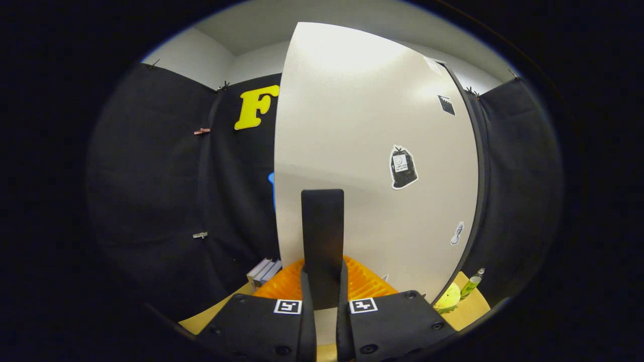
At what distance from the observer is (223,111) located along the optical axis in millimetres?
747

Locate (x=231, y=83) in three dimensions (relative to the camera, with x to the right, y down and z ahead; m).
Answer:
(-0.645, -0.816, 0.755)

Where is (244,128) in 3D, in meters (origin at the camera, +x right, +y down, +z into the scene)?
(-0.438, -0.364, 0.755)

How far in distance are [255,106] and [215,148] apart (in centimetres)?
34.4

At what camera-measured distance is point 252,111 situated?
74.3 cm

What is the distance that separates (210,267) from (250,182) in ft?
2.11

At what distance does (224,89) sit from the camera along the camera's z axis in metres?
0.74

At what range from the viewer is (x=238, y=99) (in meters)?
0.74

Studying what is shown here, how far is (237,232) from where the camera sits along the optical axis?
2.570 feet

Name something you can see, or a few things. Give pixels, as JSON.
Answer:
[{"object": "black upright handle", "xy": [322, 236]}, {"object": "white shoe cabinet door", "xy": [373, 150]}, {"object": "small bottle", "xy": [472, 283]}]

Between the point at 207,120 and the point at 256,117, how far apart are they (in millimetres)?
346

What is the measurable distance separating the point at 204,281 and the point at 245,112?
1.13 m

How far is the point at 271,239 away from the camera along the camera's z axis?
30.83 inches

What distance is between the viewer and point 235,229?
781mm

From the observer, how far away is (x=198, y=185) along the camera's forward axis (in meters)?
0.69
